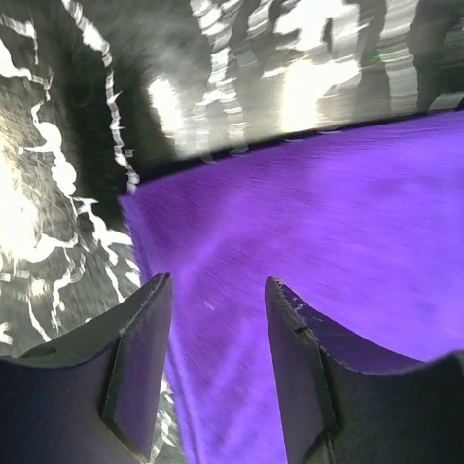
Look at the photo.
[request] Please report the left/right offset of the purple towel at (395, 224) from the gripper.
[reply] 10.3 centimeters right.
